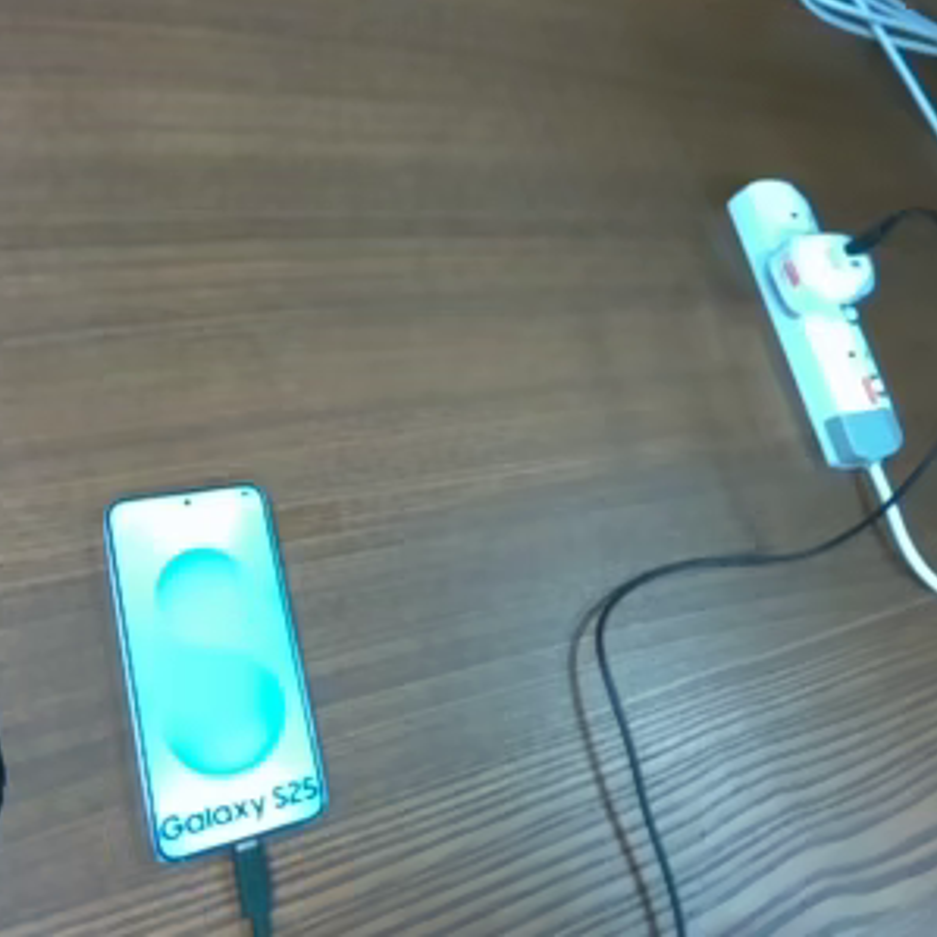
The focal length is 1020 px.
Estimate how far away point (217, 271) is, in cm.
50.3
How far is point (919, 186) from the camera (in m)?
0.851
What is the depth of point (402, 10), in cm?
63.8
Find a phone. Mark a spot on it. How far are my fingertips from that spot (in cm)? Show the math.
Where the fingertips would meet: at (496, 735), depth ~ 9.5 cm
Phone: at (230, 759), depth ~ 41.0 cm
Forward = object depth - fingertip depth = 41.0 - 9.5 = 31.5 cm
Right of the fingertips ~ -11.1 cm
Down from the fingertips ~ 12.2 cm
Distance = sqrt(forward**2 + right**2 + down**2) = sqrt(31.5**2 + (-11.1)**2 + 12.2**2) = 35.6 cm
